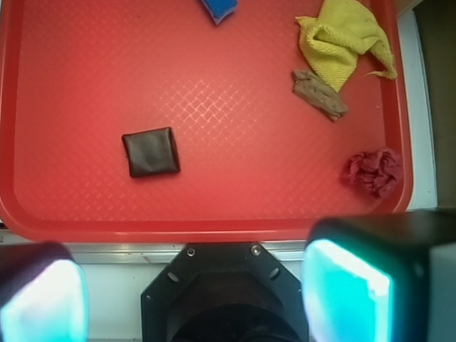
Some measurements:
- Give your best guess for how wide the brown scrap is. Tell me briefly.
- The brown scrap measures 0.9 in across.
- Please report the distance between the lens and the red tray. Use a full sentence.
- By my estimate, the red tray is 11.9 in from the camera.
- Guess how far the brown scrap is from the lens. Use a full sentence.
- The estimated depth of the brown scrap from the camera is 11.4 in.
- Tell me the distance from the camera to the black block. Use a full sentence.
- Looking through the camera, the black block is about 11.2 in away.
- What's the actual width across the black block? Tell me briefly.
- The black block measures 1.9 in across.
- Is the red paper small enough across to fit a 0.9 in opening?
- Nope
